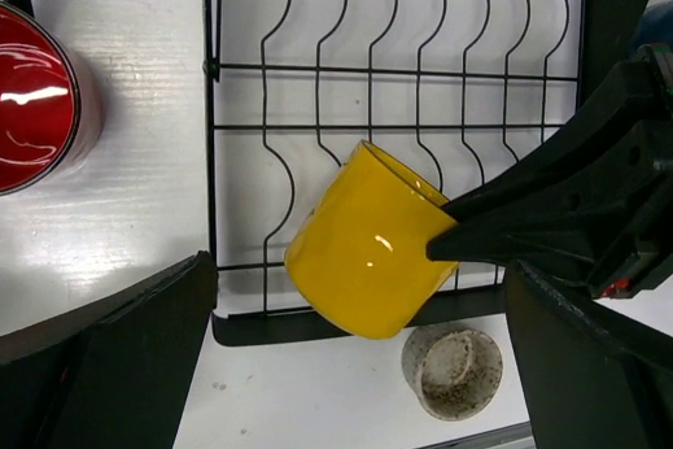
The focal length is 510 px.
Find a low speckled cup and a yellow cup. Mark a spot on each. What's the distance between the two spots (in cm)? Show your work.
Low speckled cup: pixel (453, 366), depth ≈ 41.4 cm
Yellow cup: pixel (358, 264), depth ≈ 26.6 cm
Difference in the image plane ≈ 12.3 cm
Depth difference = 41.4 - 26.6 = 14.8 cm
Straight-line distance = √(difference in the image plane² + depth difference²) = √(12.3² + 14.8²) = 19.2 cm
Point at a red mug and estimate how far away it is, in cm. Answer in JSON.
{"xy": [33, 97], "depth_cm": 29.6}
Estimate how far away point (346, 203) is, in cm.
27.1
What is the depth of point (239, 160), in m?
0.342
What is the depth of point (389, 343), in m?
0.399
